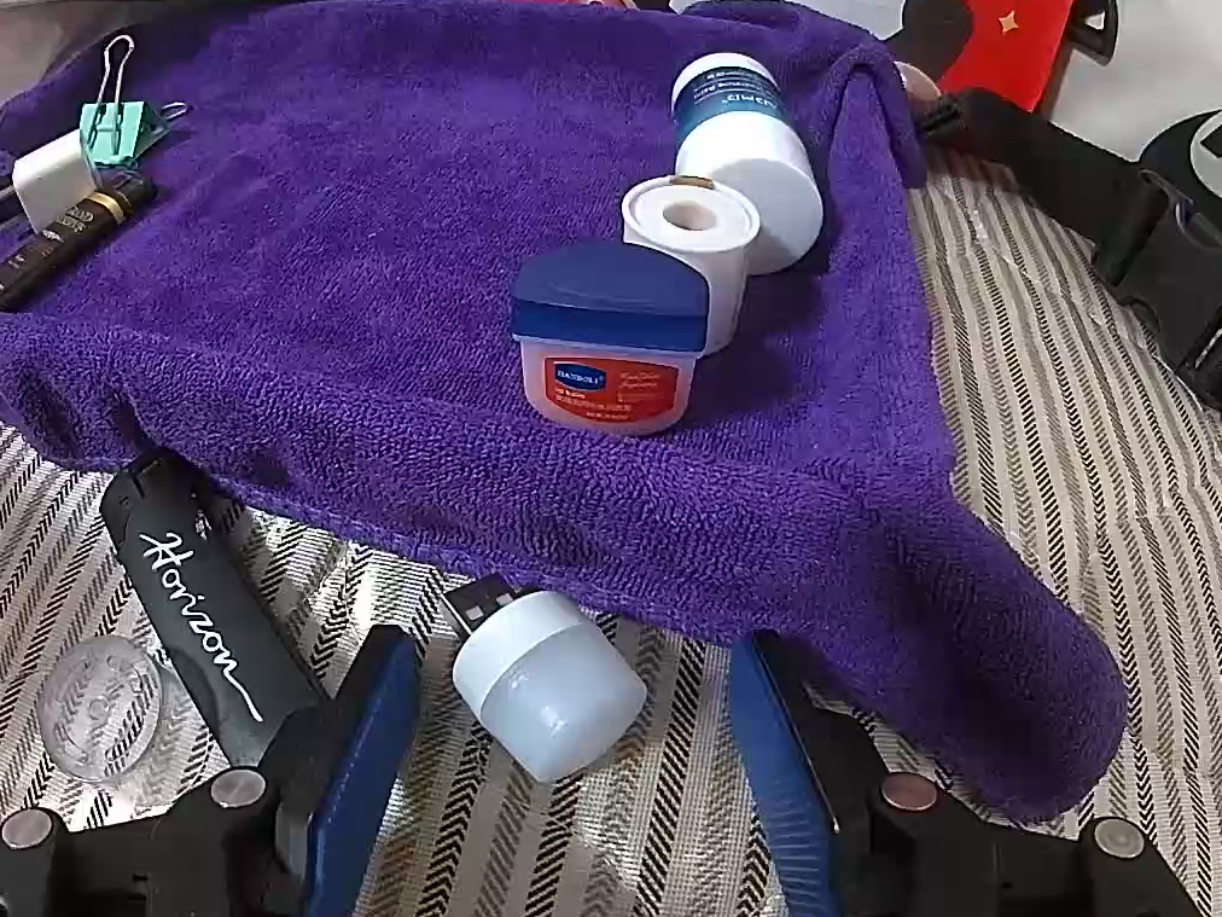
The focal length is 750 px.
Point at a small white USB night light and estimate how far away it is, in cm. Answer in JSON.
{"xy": [553, 683], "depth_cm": 10.4}
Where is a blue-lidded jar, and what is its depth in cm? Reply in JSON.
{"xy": [607, 350], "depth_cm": 13.2}
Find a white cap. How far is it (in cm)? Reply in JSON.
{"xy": [686, 230], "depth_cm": 15.8}
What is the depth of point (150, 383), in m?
0.119
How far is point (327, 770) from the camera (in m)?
0.078
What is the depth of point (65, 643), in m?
0.122
